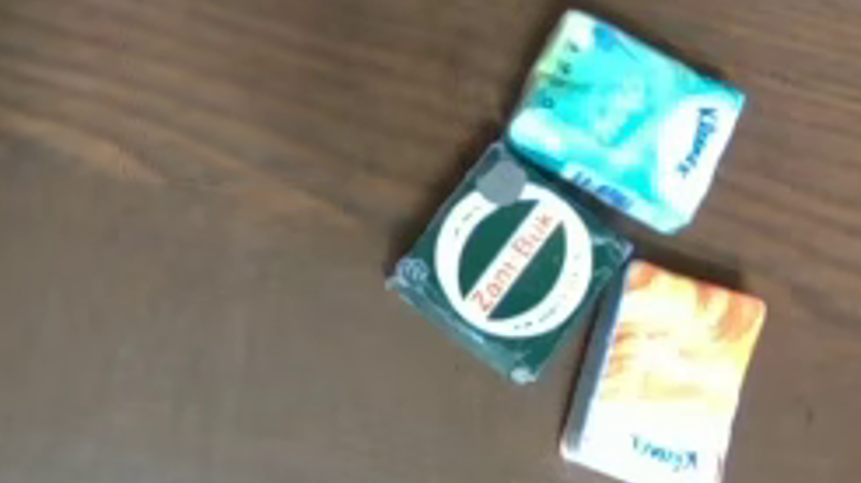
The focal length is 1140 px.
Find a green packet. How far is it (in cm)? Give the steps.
Pixel: (509, 267)
Edge pixels: (440, 210), (583, 321)
Size in pixels = √((583 − 440)² + (321 − 210)²) = 181 px
True size ≈ 6.4 cm
Distance from the camera = focal length × true size ÷ size in pixels = 1140 × 6.4 ÷ 181 = 40.3 cm
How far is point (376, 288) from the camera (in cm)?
42.3
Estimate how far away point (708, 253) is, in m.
0.434
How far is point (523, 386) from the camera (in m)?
0.424
